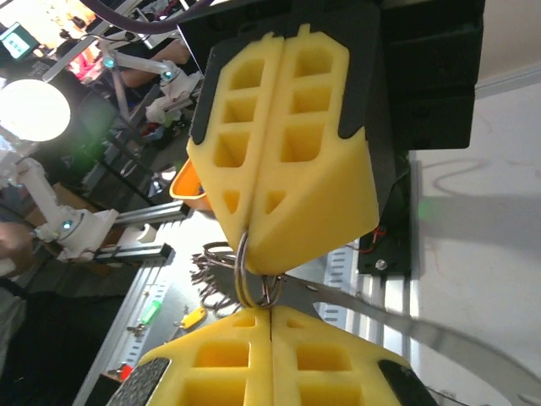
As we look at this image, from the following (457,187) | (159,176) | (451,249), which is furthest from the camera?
(159,176)

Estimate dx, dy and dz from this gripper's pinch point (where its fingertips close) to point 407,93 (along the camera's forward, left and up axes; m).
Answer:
(0.023, -0.048, 0.072)

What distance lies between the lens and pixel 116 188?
3.276 meters

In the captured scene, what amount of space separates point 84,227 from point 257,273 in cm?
91.5

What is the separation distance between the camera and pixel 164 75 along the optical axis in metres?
1.213

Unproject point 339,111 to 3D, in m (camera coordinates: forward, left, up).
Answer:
(0.077, -0.016, 0.021)

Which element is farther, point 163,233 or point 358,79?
point 163,233

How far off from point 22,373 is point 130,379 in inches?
35.61

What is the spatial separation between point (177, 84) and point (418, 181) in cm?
101.9

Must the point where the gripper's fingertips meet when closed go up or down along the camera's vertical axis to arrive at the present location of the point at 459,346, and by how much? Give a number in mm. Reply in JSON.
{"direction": "down", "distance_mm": 116}

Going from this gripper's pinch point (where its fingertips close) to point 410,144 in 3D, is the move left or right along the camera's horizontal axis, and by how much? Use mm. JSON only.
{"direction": "right", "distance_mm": 54}

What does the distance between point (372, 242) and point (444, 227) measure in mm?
93

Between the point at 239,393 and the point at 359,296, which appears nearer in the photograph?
the point at 239,393

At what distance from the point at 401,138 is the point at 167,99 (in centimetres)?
128.7

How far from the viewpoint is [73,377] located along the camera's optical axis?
64.1 centimetres

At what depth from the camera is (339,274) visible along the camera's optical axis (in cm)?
47.2

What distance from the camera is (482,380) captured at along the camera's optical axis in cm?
31.7

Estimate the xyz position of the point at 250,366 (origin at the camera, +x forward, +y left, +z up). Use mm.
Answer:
(62, 3, -31)

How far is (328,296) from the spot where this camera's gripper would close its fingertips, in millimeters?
385

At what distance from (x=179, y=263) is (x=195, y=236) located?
6.5 cm

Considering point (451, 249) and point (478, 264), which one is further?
point (451, 249)

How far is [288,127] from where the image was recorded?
3.23 inches

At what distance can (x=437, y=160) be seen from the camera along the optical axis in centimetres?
50.3

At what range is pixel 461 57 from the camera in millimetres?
103

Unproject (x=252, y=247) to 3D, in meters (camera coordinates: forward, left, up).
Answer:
(0.077, 0.004, -0.010)

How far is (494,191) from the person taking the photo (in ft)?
1.394

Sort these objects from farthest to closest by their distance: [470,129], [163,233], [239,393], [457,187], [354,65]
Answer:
[163,233], [457,187], [470,129], [354,65], [239,393]
